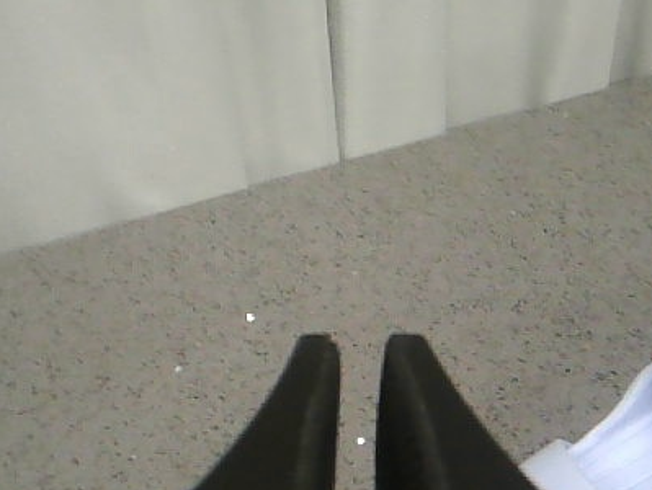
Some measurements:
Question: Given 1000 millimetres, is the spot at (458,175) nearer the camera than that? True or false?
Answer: true

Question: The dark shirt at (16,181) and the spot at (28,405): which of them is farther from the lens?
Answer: I can't tell, because I don't see any dark shirt.

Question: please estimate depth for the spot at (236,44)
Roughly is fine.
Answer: Somewhere near 499 millimetres.

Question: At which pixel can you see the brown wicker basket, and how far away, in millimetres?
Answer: I don't see a brown wicker basket.

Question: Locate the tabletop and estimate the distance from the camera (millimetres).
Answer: (576,214), 548 millimetres

